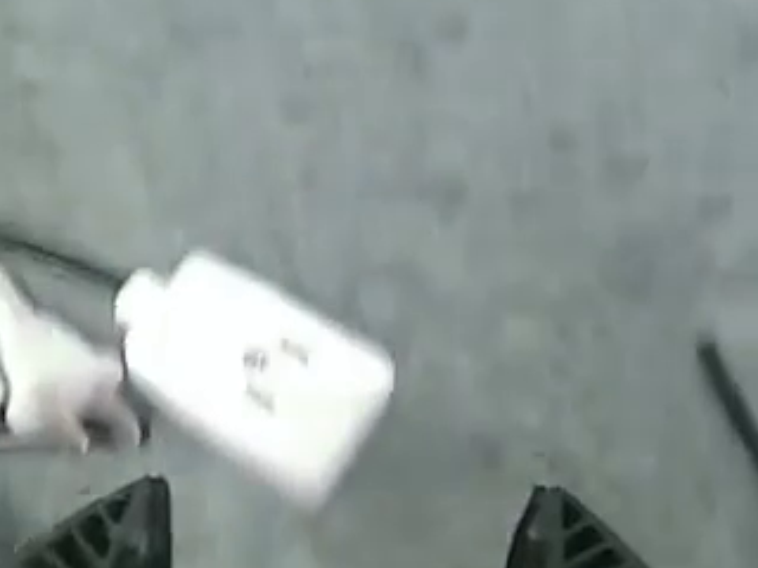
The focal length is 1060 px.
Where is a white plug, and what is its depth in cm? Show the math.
Location: (275, 384)
Edge pixels: (198, 432), (288, 298)
Span in pixels = √((288 − 198)² + (432 − 298)²) = 161 px
Actual span ≈ 3.3 cm
Depth = focal length × actual span / span in pixels = 1060 × 3.3 / 161 = 21.7 cm
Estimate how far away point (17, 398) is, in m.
0.211
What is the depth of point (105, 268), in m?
0.243
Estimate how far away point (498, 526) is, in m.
0.222
